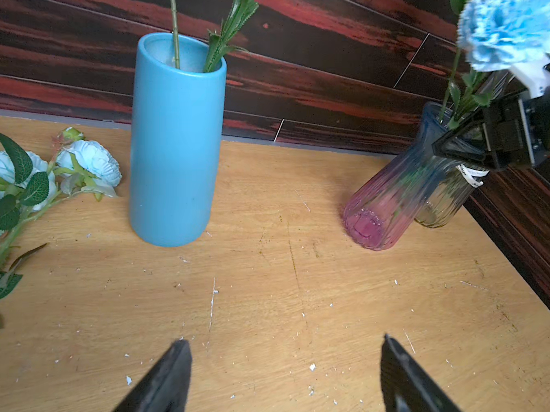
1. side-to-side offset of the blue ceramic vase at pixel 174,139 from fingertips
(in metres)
Left 0.095 m.
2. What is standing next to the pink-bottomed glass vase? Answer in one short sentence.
Another clear glass vase is next to it.
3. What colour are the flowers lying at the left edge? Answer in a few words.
White or very pale blue
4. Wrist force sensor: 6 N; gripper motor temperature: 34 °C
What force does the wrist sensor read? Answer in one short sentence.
The wrist force sensor reads 6 N.
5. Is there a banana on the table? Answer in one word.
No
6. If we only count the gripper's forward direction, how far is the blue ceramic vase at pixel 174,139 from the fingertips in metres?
0.181 m.
